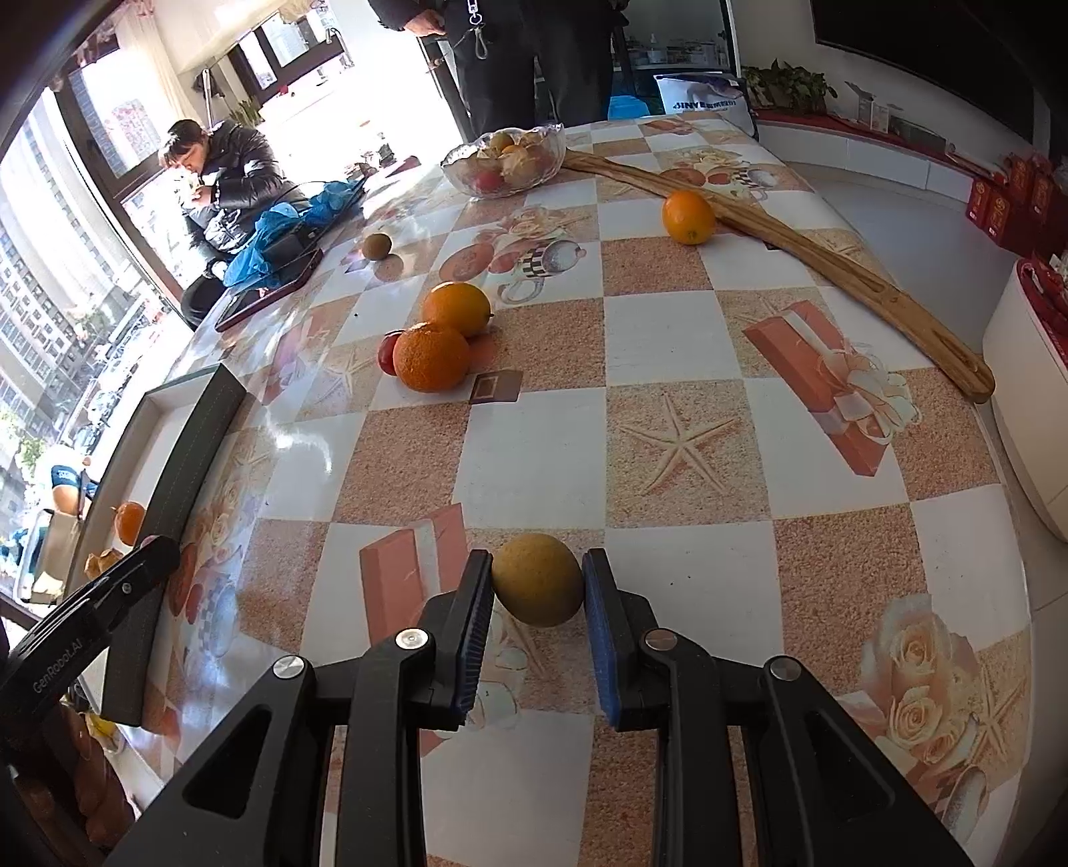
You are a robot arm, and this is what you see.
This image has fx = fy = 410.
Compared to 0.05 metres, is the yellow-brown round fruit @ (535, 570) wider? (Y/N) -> N
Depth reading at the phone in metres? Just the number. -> 0.371
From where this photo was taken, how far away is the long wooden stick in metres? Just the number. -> 0.152
